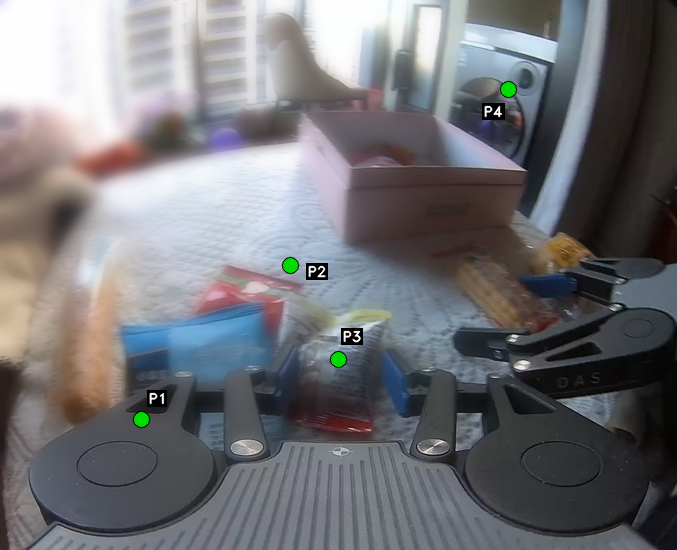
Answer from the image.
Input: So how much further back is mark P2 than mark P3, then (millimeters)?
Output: 103
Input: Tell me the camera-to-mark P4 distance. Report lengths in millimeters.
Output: 1226
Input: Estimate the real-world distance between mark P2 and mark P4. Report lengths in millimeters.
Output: 1644
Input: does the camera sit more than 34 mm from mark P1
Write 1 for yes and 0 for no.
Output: 1
